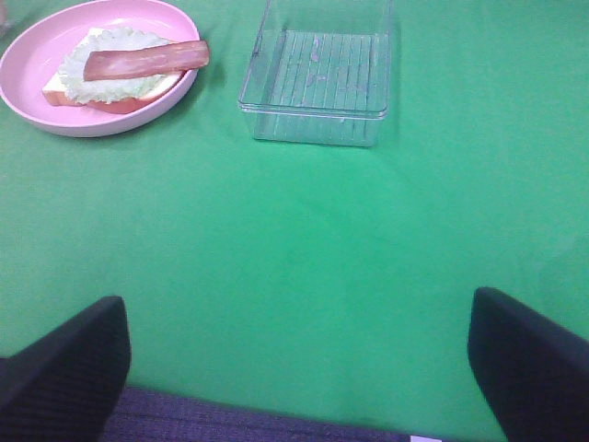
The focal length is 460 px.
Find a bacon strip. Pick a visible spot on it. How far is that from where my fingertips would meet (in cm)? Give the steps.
Where the fingertips would meet: at (295, 324), depth ~ 12.0 cm
Bacon strip: at (105, 64), depth ~ 43.8 cm
Ahead = object depth - fingertip depth = 43.8 - 12.0 = 31.8 cm
Right of the fingertips ~ -17.9 cm
Down from the fingertips ~ -16.3 cm
Distance = sqrt(ahead**2 + right**2 + down**2) = sqrt(31.8**2 + (-17.9)**2 + (-16.3)**2) = 40.0 cm
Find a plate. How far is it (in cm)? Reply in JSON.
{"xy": [28, 68], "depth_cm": 48.8}
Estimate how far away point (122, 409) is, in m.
0.302
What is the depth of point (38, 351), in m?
0.088
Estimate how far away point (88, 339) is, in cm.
9.7
